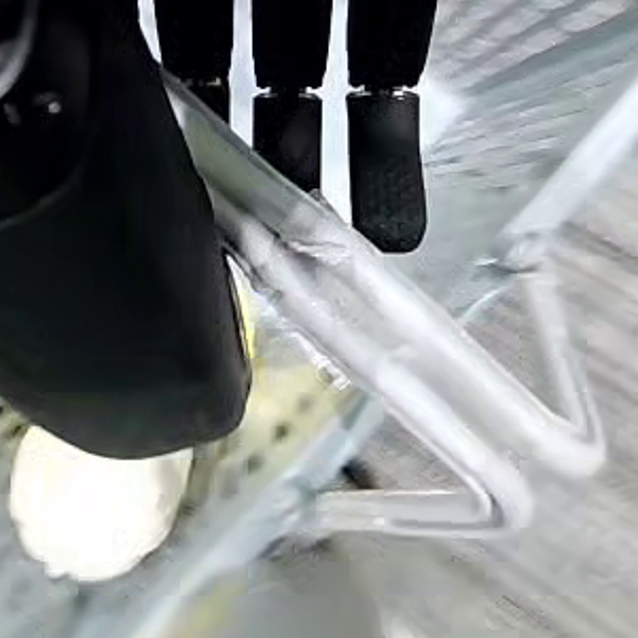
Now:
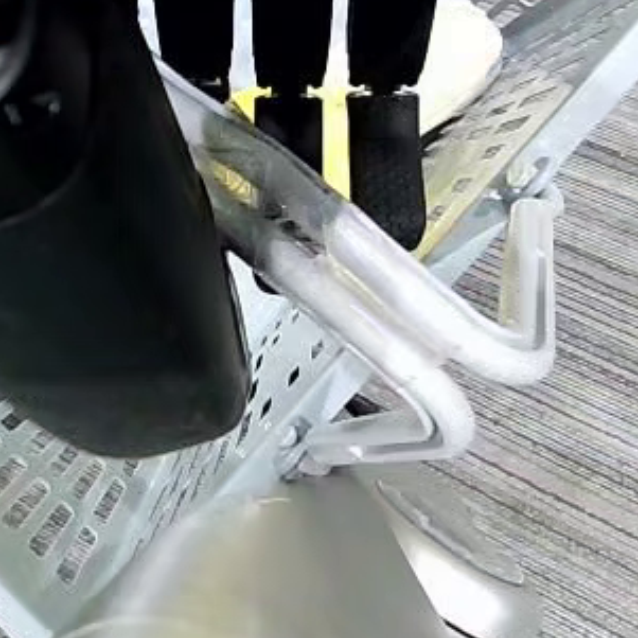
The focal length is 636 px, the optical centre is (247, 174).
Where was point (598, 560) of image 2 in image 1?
out of view
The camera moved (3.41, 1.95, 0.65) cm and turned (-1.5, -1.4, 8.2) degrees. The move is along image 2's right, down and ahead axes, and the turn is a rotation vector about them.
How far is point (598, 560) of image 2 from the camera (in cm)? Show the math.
Match in image 1: out of view, so can't triangulate
Estimated depth ≈ 50.7 cm
